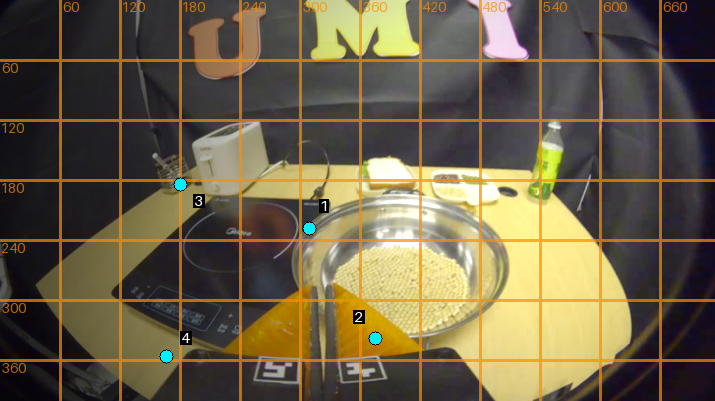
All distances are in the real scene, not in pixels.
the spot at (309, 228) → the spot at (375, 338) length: 278 millimeters.
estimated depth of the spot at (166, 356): 201 millimeters.
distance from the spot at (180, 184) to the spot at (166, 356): 573 millimeters.
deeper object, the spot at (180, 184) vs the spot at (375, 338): The spot at (180, 184).
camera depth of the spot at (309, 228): 362 millimeters.
